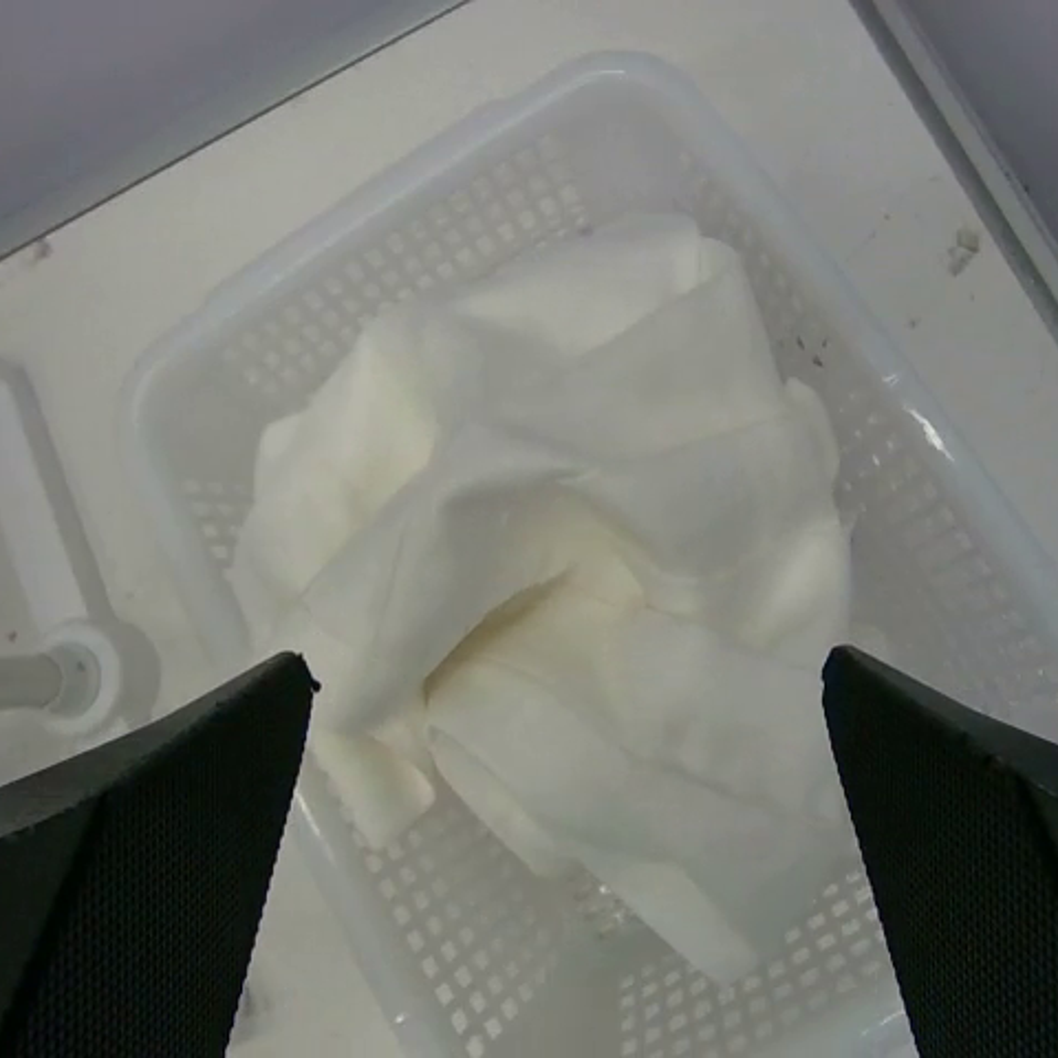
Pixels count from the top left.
The white cloth at (x=545, y=541) measures 20cm across.
In the real scene, the white cloth at (x=545, y=541) and the basket at (x=492, y=959) are separated by 17cm, point to point.
Relative to the camera, the basket at (x=492, y=959) sits at a depth of 33cm.
From the lens, the white cloth at (x=545, y=541) is about 30cm away.
